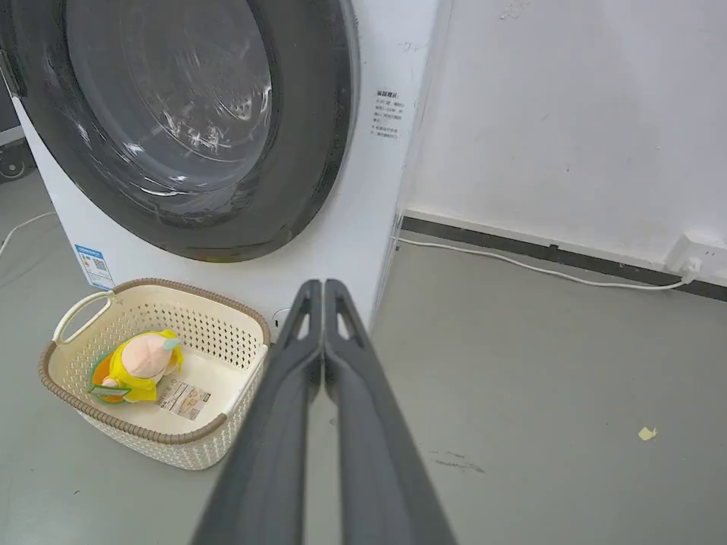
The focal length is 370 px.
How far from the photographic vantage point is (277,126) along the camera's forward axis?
400 millimetres

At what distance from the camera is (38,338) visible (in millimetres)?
655

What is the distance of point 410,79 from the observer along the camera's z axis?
1.223 feet

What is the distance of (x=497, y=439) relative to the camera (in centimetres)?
65.5

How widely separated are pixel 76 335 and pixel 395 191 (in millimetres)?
521

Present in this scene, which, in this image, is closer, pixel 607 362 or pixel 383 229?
pixel 383 229

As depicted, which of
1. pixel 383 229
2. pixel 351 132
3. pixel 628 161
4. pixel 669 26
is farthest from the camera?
pixel 628 161

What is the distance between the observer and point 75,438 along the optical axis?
531mm

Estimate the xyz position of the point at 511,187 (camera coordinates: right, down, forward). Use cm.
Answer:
(36.3, -21.2, 97.5)

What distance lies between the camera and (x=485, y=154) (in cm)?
94.1

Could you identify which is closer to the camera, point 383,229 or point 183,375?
point 383,229

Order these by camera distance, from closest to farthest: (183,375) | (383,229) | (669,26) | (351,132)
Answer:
(351,132), (383,229), (183,375), (669,26)

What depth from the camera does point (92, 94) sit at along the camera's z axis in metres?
0.475

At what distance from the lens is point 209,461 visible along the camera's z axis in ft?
1.650

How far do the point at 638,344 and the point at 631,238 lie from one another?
0.274 m

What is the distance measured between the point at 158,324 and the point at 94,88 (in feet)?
1.312

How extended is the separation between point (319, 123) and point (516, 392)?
61.2 centimetres

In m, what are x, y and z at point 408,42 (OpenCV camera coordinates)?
(0.042, -0.217, 0.354)

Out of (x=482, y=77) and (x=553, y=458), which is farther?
(x=482, y=77)

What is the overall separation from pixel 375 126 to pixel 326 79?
7.8cm

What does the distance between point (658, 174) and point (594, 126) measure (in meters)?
0.184

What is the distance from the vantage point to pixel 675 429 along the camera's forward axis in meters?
0.714

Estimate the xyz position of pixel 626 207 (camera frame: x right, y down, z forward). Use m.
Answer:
(0.615, -0.155, 0.946)
